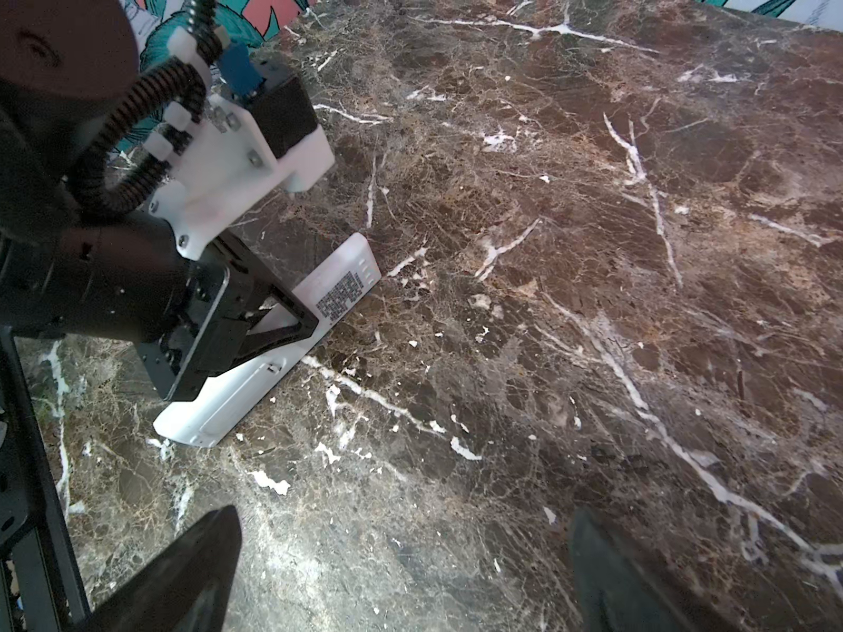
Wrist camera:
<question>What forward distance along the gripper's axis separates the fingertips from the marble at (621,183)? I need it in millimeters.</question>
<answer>about 239 mm</answer>
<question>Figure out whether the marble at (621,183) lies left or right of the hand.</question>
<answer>right</answer>
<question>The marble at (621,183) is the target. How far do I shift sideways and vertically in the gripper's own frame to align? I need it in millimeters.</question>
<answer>right: 180 mm; up: 56 mm</answer>
